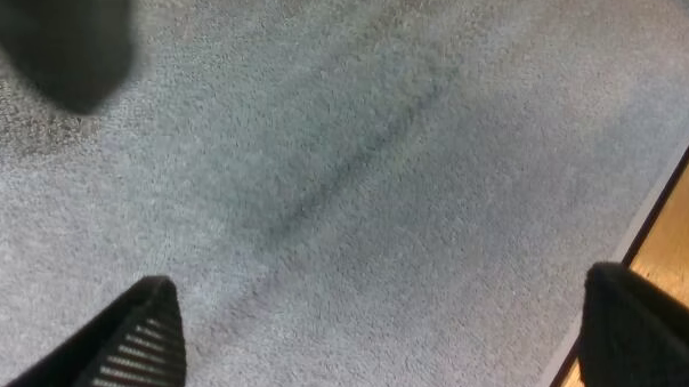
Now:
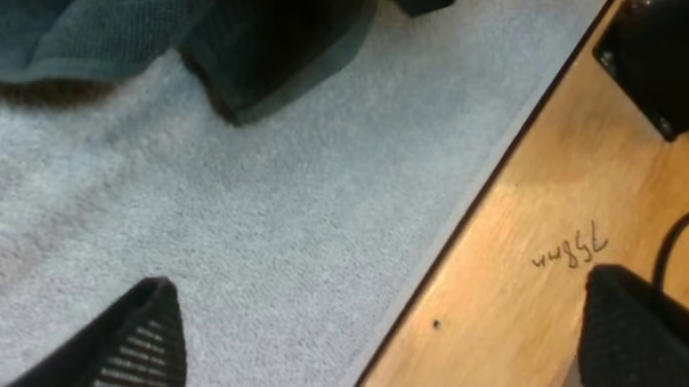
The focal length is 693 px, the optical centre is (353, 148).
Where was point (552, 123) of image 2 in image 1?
[681, 209]
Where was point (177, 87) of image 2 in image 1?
[312, 201]
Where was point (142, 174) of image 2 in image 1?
[285, 283]
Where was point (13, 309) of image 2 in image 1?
out of view
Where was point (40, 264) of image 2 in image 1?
[203, 371]
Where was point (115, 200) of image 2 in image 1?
[264, 309]
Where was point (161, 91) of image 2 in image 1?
[299, 207]
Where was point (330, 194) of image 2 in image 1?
[457, 294]
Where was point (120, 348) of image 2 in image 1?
on the gripper
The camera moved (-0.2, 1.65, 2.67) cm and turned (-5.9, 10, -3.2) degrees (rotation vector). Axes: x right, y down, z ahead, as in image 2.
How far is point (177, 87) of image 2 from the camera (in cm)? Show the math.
Match in image 1: (312, 201)
Lens distortion: small
Without the rotation = (312, 201) rotated by (5.9, -10, 3.2) degrees = (187, 124)
Disparity in y = 124 - 87 = 37 px
Pixels from centre = 124 - 148 = -24 px
Depth = (focal length · move down - pixels from centre · move ahead) / disparity = (693 · 1.65 - (-24) · 2.67) / 37 = (1143.45 - (-64.08)) / 37 = 1207.53 / 37 = 32.6 cm
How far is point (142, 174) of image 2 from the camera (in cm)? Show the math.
Match in image 1: (285, 283)
Lens distortion: small
Without the rotation = (285, 283) rotated by (5.9, -10, 3.2) degrees = (156, 206)
Disparity in y = 206 - 174 = 32 px
Pixels from centre = 206 - 148 = 58 px
Depth = (focal length · move down - pixels from centre · move ahead) / disparity = (693 · 1.65 - 58 · 2.67) / 32 = (1143.45 - 154.86) / 32 = 988.59 / 32 = 30.9 cm
